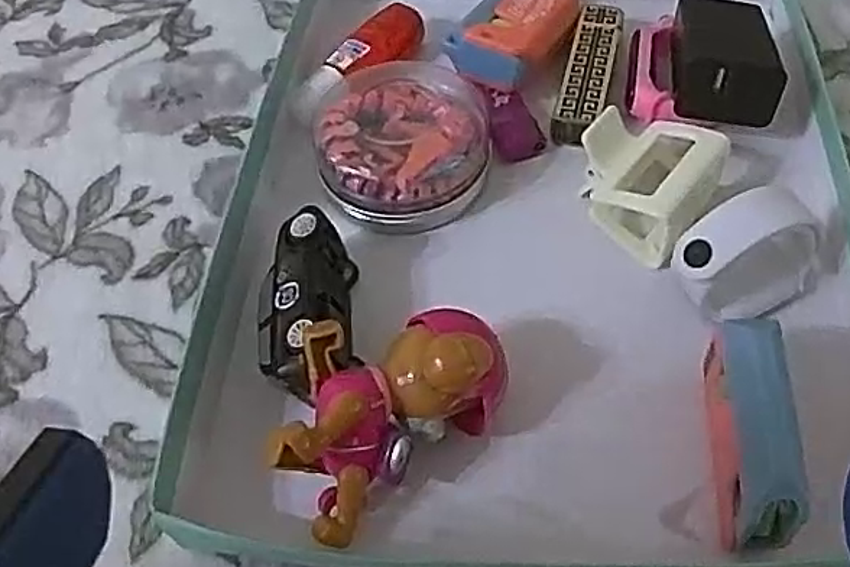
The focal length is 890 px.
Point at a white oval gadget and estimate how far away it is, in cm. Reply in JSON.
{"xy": [752, 258], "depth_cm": 27.9}
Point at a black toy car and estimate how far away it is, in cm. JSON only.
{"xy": [307, 301], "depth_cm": 28.3}
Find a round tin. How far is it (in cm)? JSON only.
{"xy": [405, 142], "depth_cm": 33.4}
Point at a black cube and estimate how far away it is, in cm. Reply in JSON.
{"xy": [726, 62], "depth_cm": 33.1}
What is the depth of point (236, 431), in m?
0.28
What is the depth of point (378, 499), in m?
0.27
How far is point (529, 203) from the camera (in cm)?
34.8
